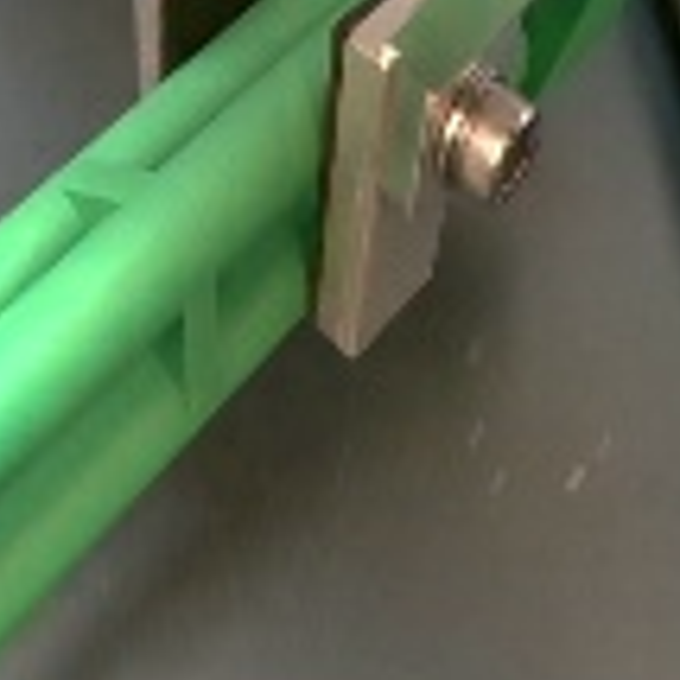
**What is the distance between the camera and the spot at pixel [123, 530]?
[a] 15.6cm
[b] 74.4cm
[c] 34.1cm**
[a] 15.6cm

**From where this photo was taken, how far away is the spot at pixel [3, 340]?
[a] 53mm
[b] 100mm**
[b] 100mm

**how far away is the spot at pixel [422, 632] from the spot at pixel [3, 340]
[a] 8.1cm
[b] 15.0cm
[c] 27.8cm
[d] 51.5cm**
[a] 8.1cm

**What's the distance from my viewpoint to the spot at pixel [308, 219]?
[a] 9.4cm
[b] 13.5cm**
[b] 13.5cm

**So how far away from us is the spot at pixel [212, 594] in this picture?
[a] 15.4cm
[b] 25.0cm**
[a] 15.4cm

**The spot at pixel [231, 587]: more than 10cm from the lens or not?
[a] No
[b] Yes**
[b] Yes

